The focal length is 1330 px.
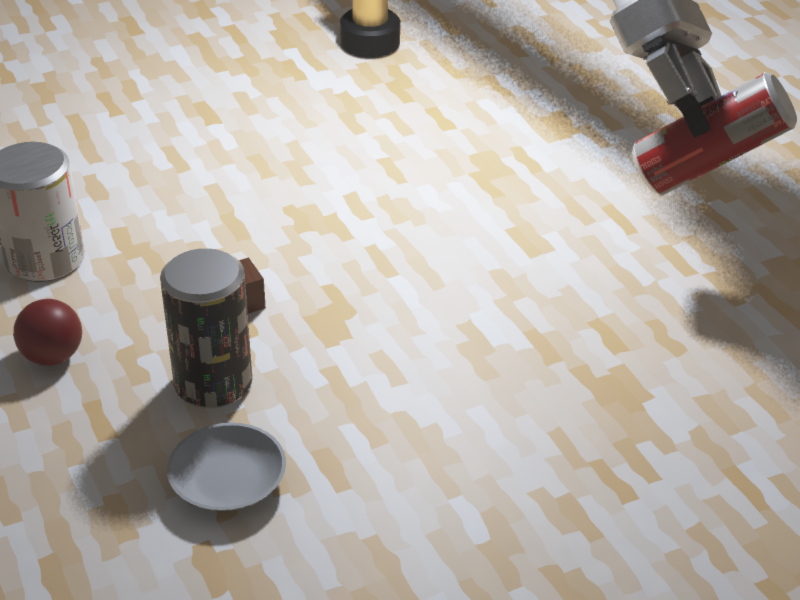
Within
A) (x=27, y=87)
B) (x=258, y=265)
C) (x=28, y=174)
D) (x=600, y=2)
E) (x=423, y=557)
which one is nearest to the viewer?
(x=423, y=557)

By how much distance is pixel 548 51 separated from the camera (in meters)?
1.57

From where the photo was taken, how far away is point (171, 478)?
3.346 ft

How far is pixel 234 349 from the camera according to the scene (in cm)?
107.2

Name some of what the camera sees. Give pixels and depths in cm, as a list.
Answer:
- ball [47, 332]: 110.4 cm

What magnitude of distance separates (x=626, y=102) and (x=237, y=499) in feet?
2.30

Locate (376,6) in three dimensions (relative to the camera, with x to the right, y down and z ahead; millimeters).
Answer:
(-27, -335, 1522)

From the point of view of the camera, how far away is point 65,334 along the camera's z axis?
111.2cm

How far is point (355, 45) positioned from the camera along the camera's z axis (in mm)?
1540

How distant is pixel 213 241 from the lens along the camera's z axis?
1.28m

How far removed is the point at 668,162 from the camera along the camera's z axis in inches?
45.15

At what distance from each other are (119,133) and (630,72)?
1.908 feet

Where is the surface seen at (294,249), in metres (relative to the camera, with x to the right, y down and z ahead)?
(-0.100, -0.048, 1.271)

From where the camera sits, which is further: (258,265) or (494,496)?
(258,265)

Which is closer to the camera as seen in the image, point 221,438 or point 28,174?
point 221,438

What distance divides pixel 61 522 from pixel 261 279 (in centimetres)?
28.7

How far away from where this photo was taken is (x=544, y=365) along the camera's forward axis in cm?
115.1

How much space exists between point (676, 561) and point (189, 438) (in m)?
0.39
